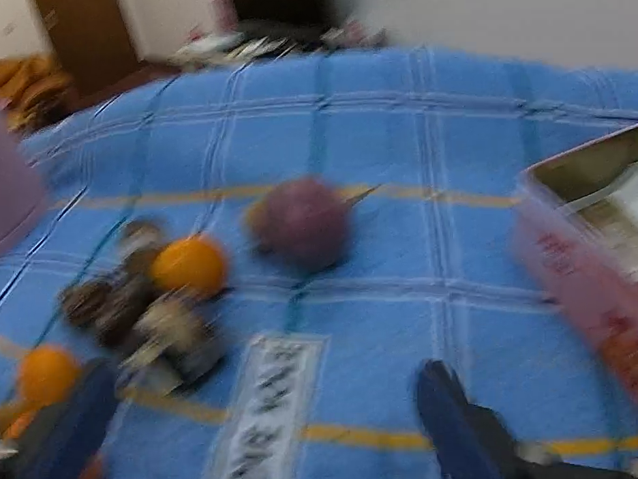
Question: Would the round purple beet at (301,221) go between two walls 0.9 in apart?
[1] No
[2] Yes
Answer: [1] No

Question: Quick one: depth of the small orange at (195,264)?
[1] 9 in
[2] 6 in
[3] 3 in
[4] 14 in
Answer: [1] 9 in

